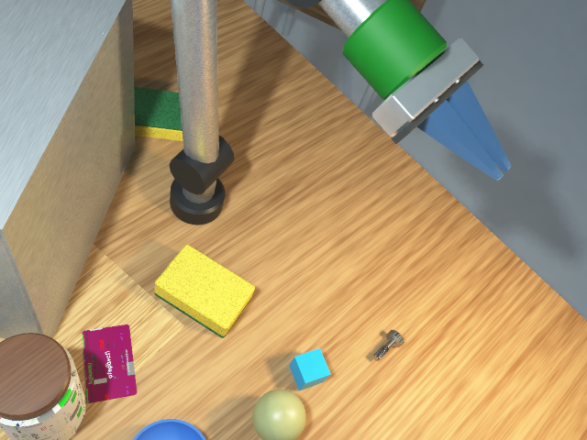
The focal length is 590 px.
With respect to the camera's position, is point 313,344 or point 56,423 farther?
point 313,344

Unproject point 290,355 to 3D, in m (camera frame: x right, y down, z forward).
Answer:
(-0.004, 0.169, 0.734)

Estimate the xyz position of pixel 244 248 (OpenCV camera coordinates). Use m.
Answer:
(-0.067, 0.039, 0.798)

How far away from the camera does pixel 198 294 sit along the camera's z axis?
711 millimetres

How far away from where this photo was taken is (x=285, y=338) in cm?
74.4

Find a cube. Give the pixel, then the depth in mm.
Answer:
(309,369), 694 mm

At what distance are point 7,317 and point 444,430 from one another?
1.715ft

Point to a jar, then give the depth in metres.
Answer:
(38, 390), 0.516 metres

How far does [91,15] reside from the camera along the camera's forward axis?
586 mm

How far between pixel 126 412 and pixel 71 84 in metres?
0.362

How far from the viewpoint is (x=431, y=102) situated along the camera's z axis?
1.516 ft

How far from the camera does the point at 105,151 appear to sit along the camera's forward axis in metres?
0.687

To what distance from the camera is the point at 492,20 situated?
247.5cm

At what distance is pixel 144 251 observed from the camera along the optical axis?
0.764m

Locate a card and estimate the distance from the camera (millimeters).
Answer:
[108, 363], 680 millimeters

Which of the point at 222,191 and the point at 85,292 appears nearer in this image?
the point at 85,292

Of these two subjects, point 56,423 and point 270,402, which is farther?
point 270,402

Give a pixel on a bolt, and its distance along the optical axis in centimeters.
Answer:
(392, 342), 75.5 centimeters

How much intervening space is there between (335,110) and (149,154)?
31.4 cm

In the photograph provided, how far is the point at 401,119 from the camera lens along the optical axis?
17.91 inches

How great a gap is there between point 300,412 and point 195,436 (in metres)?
0.118
